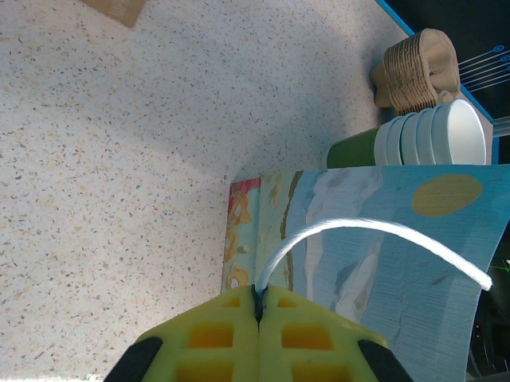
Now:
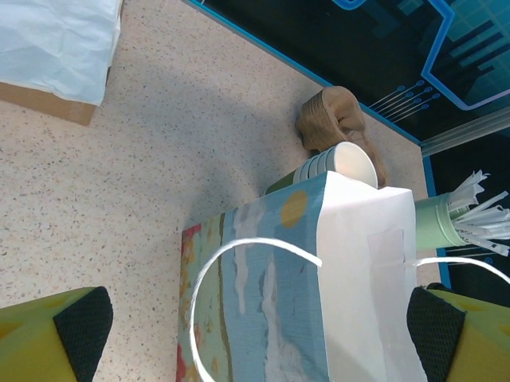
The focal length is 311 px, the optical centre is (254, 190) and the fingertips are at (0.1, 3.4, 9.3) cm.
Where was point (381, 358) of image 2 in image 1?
out of view
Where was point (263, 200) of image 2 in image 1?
[378, 172]
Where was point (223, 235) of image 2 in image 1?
[293, 197]
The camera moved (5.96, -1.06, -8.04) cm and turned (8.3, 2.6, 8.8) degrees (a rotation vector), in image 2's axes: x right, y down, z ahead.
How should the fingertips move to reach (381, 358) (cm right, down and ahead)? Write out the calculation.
Same point in image 1: out of view, so can't triangulate
Depth ≈ 28.5 cm
Right of the camera ≈ 11.7 cm
Down from the camera ≈ 15.6 cm
Offset = (right, down, depth) − fingertips = (11.7, 15.6, 28.5) − (0.1, 3.4, 9.3) = (11.6, 12.2, 19.2) cm
Between the fingers? no
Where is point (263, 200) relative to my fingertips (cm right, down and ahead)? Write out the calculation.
Same point in image 1: (378, 172)
Lens distortion: small
Corrected for the turn = (378, 172) rotated by (-8.3, -2.6, -8.8) degrees = (361, 200)
Disparity in x = 361 − 263 = 98 px
Pixels from centre = 361 − 254 = 107 px
Depth = (focal length × move right − pixels from centre × move ahead) / disparity = (311 × 5.96 − 107 × (-8.04)) / 98 = (1853.56 − (-860.28)) / 98 = 2713.84 / 98 = 27.7 cm
Right of the camera = (x − centre x) × depth / focal length = (263 − 254) × 27.7 / 311 = 0.8 cm
Down from the camera = (y − centre y) × depth / focal length = (200 − 190) × 27.7 / 311 = 0.9 cm
Offset = (right, down, depth) − fingertips = (0.8, 0.9, 27.7) − (0.1, 3.4, 9.3) = (0.7, -2.5, 18.4) cm
Between the fingers? no
